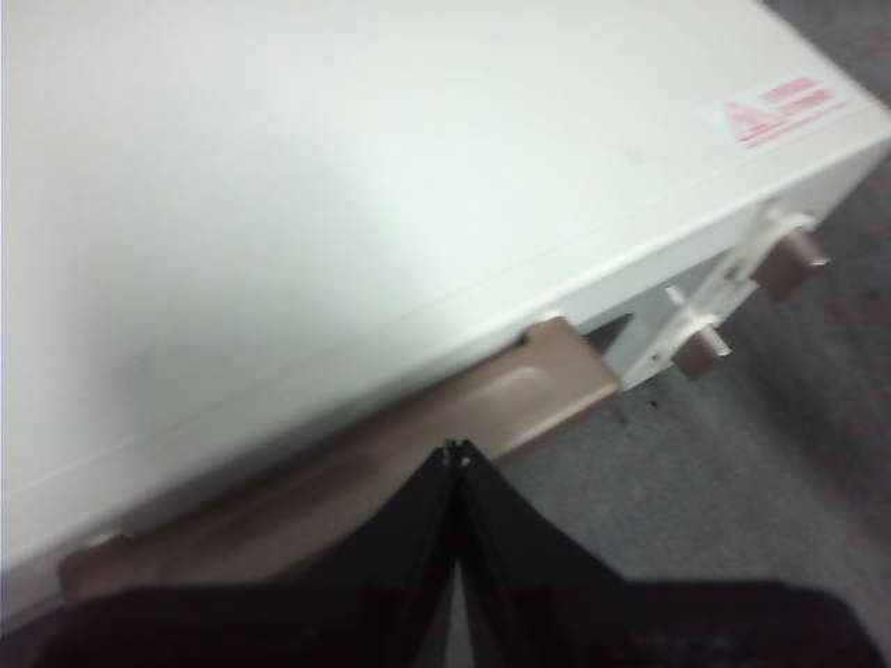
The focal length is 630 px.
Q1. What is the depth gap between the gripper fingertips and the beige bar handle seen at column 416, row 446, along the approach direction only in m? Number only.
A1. 0.030

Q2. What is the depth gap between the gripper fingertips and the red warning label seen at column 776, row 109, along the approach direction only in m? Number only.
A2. 0.114

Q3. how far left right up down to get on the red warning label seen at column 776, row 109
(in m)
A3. right 0.103, then up 0.067

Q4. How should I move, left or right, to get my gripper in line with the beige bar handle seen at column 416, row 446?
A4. left

